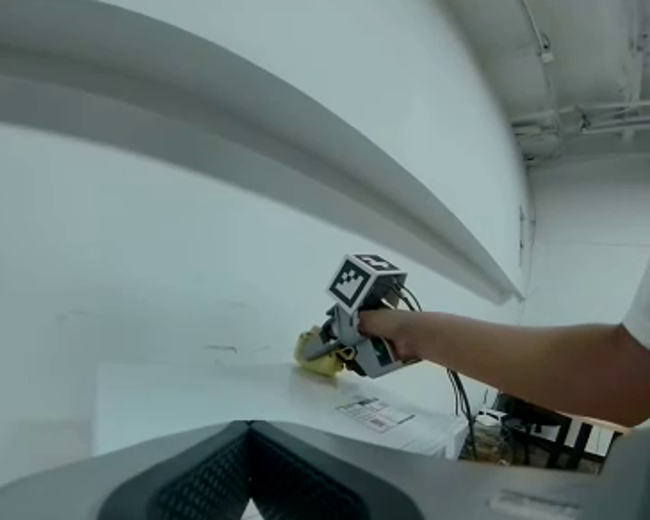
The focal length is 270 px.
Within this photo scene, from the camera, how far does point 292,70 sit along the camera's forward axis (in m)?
0.447

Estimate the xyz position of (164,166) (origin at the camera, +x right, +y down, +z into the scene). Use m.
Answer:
(-0.288, -0.187, 0.435)

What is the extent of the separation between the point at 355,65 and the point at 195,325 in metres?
0.674

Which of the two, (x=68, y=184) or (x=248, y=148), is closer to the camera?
(x=68, y=184)

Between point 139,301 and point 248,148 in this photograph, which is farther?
point 248,148

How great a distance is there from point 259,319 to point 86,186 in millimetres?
436

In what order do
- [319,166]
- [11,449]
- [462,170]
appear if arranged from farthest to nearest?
[462,170] → [319,166] → [11,449]

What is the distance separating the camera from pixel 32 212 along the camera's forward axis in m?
0.266

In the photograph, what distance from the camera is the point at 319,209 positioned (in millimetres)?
711

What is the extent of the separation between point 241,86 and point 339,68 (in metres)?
0.224

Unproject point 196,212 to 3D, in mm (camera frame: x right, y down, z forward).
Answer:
(-241, -98, 477)

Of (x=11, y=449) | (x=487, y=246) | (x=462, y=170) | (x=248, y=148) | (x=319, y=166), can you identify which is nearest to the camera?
(x=11, y=449)

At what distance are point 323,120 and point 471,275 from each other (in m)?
1.360

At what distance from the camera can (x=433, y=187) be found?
801mm

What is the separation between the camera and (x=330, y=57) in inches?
20.57

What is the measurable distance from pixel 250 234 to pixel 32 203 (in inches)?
16.53

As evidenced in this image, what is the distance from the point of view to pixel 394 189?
2.641 feet

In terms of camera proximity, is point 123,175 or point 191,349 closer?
point 123,175

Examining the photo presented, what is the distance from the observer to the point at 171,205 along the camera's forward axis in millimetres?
443

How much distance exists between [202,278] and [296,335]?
28.0 centimetres

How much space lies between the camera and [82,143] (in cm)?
32.8

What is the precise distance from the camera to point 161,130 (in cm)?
43.1

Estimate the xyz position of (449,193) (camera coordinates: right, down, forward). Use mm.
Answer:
(406, -216, 886)
